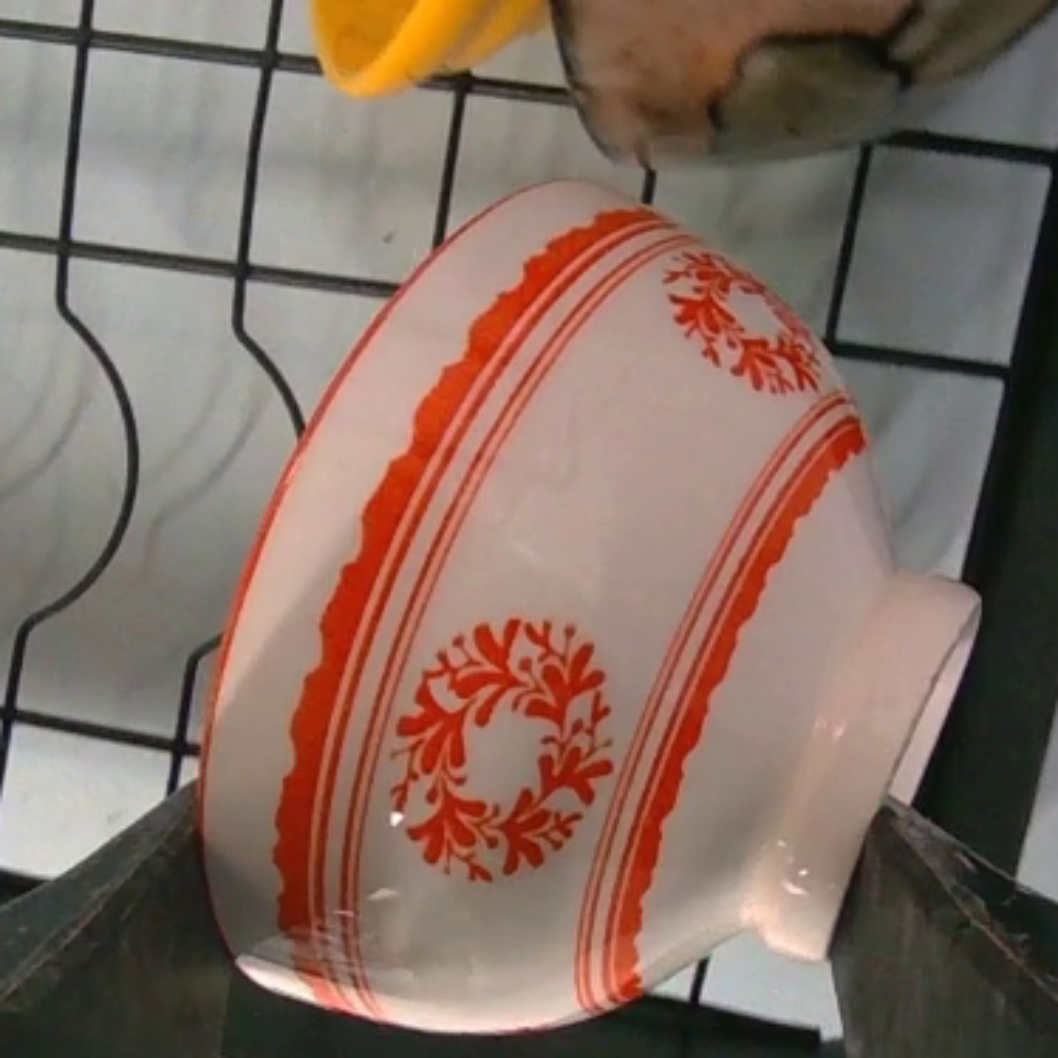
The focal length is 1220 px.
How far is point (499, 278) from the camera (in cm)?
11.9
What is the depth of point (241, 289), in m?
0.222
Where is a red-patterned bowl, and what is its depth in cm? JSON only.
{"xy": [592, 657], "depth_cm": 11.4}
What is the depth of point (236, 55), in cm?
21.6
